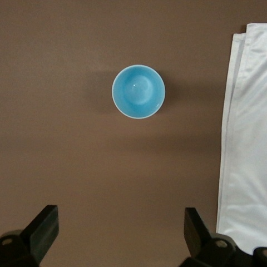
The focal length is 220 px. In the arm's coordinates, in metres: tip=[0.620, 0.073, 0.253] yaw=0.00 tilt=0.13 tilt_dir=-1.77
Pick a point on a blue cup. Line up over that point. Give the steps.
Blue cup: pixel (138, 92)
Where the gripper would land: (133, 139)
Gap right in the picture ~ 0.013 m
Gap up in the picture ~ 0.089 m
Picture right, in the arm's axes = (cos(yaw), sin(yaw)) = (cos(0.00), sin(0.00)) = (1.000, 0.000)
Picture up, in the arm's axes = (-sin(yaw), cos(yaw)) = (0.000, 1.000)
Move = gap right * picture right + gap up * picture up = 0.013 * (1.000, 0.000) + 0.089 * (0.000, 1.000) = (0.013, 0.089) m
Target = tip + move = (0.620, 0.073) + (0.013, 0.089) = (0.633, 0.162) m
Length of the move = sqrt(0.013**2 + 0.089**2) = 0.090 m
Already lined up (within 0.02 m)? 0.090 >= 0.02, so no
